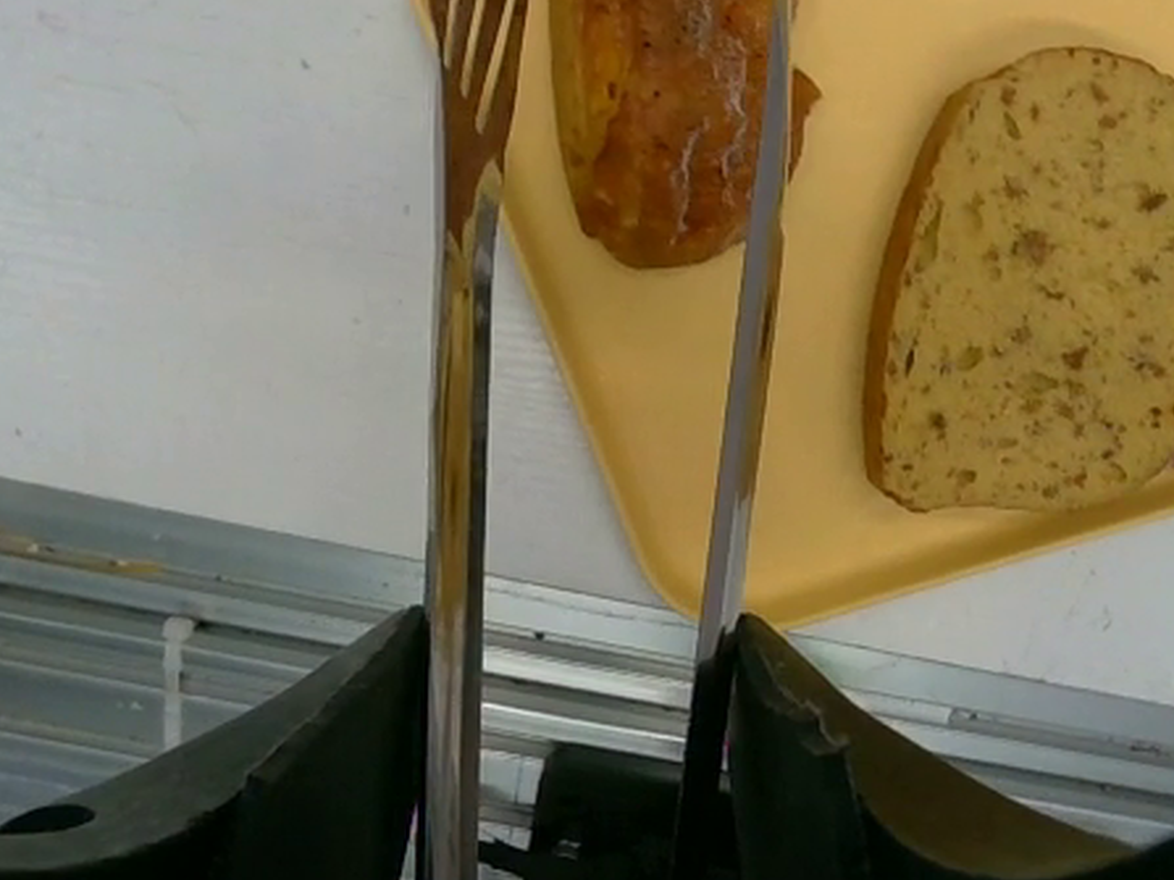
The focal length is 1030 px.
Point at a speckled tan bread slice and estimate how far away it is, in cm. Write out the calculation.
Location: (1059, 261)
Opposite edges: (1014, 508), (1098, 51)
Size in pixels = √((1098 - 1014)² + (508 - 51)²) = 465 px
Real size ≈ 11.0 cm
Distance = focal length × real size / size in pixels = 1030 × 11.0 / 465 = 24.4 cm
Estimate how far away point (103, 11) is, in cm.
26.1
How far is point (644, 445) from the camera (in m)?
0.293
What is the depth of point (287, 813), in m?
0.086
